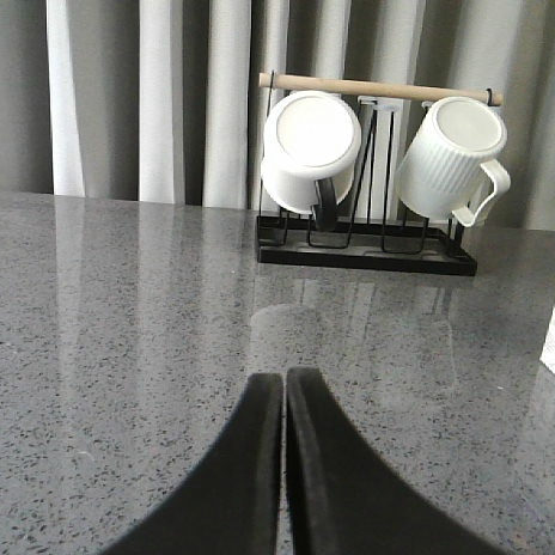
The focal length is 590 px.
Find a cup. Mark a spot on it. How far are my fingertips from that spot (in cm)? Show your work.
Where the fingertips would meet: at (294, 430), depth ≈ 11.6 cm
Cup: at (457, 144), depth ≈ 52.6 cm
Ahead = object depth - fingertip depth = 52.6 - 11.6 = 41.0 cm
Right of the fingertips ≈ 14.4 cm
Down from the fingertips ≈ -13.9 cm
Total distance = sqrt(ahead^2 + right^2 + down^2) = sqrt(41.0^2 + 14.4^2 + (-13.9)^2) = 45.6 cm
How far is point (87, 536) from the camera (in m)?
0.246
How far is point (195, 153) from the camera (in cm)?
78.2
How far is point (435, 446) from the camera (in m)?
0.323
